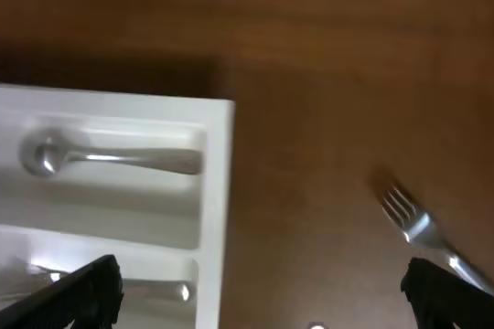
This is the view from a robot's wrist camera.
I need to center on the spoon at (48, 151). Shift left or right? left
The fork at (406, 214), left of the hand or right of it? right
How far does the arm still need to advance before the fingertips are even with the spoon at (48, 151)? I need it in m. 0.191
What is the forward (approach-axis) distance from the jaw tips to the fork at (406, 214)? I need it in m. 0.137
